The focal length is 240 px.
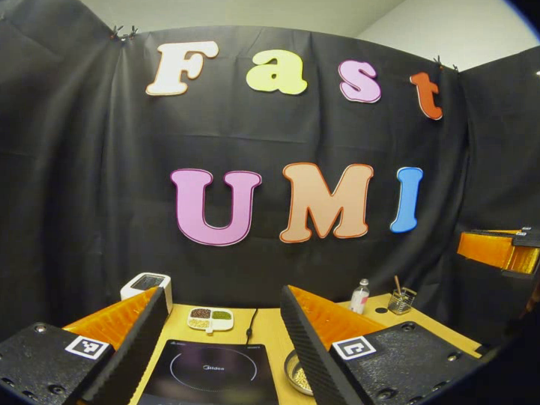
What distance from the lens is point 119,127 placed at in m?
0.73

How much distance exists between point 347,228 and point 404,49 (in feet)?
5.27

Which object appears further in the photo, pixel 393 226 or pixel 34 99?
pixel 393 226

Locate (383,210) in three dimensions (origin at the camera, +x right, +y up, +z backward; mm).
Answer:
(442, -45, -854)

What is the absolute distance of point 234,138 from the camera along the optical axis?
0.77 m

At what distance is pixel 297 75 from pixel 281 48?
0.17 meters

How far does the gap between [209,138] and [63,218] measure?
1.937 ft

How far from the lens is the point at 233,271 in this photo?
819 millimetres

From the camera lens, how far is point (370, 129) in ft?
2.64

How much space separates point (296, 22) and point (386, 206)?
2.29 meters

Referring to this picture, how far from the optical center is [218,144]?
765 millimetres

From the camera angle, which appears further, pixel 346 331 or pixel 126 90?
pixel 126 90

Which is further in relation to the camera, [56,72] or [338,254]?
[338,254]

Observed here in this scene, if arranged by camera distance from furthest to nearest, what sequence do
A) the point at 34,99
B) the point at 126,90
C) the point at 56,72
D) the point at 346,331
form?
the point at 126,90
the point at 56,72
the point at 34,99
the point at 346,331

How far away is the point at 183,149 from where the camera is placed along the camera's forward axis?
757 millimetres

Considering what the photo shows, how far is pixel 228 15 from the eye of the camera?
5.308 feet

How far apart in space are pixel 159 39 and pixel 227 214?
0.94 meters

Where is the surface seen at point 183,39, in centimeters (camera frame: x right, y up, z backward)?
(-34.4, 80.6, -76.2)

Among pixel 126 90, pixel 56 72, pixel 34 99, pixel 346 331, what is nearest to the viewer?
pixel 346 331

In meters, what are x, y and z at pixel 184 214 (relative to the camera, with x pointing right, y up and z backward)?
(-0.287, -0.050, -0.775)

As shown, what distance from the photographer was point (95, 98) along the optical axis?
650 mm

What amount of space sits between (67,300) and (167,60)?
1124 millimetres

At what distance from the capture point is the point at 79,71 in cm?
52.1
